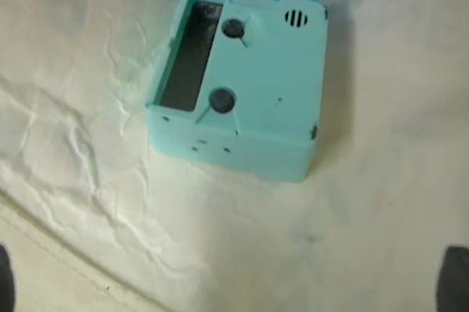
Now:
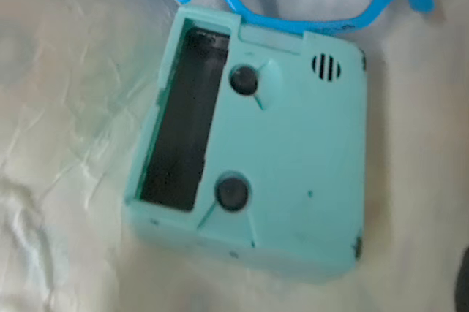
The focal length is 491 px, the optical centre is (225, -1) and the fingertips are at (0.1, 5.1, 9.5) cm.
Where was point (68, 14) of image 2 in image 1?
out of view
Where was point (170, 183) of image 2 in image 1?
[178, 96]
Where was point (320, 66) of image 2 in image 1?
[292, 17]
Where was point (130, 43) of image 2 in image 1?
[152, 14]
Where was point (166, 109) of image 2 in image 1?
[177, 52]
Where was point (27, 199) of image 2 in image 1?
[79, 121]
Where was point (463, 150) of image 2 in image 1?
[416, 86]
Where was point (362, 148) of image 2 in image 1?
[321, 70]
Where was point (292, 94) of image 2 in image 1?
[269, 36]
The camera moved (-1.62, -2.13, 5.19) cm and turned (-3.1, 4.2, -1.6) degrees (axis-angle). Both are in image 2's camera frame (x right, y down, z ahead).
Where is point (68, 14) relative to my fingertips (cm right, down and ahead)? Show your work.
Match in image 1: out of view, so can't triangulate
Estimated depth ~ 15.7 cm
Right of the camera = (x - centre x) * depth / focal length = (68 - 225) * 15.7 / 491 = -5.0 cm
Down from the camera = (y - centre y) * depth / focal length = (14 - (-1)) * 15.7 / 491 = 0.5 cm
From the fingertips = (right, down, depth) - fingertips = (-5.0, 0.5, 15.7) - (0.1, 5.1, 9.5) = (-5.1, -4.6, 6.2) cm
Is that point where the fingertips would close? no
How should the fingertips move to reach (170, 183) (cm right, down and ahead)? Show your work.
Match in image 1: (178, 96)
Lens distortion: small
Corrected for the turn = (178, 96) rotated by (3.1, -4.2, 1.6) degrees = (140, 68)
Disparity in y = 68 - 183 = -115 px
Pixels from centre = 68 - (-1) = 69 px
Depth = (focal length * move down - pixels from centre * move ahead) / disparity = (491 * (-2.13) - 69 * 5.19) / (-115) = (-1045.83 - 358.11) / (-115) = -1403.94 / (-115) = 12.2 cm
Right of the camera ~ -1.4 cm
Down from the camera ~ 4.3 cm
From the fingertips = (right, down, depth) - fingertips = (-1.4, 4.3, 12.2) - (0.1, 5.1, 9.5) = (-1.5, -0.8, 2.7) cm
Is that point where the fingertips would close? no
